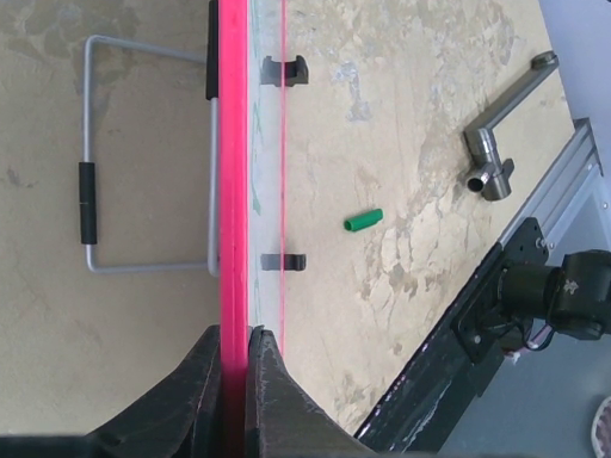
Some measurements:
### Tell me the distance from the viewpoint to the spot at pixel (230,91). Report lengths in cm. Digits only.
11

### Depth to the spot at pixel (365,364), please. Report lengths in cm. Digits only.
50

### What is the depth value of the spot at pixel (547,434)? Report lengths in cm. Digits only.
73

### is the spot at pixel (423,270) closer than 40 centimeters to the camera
no

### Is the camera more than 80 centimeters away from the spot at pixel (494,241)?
no

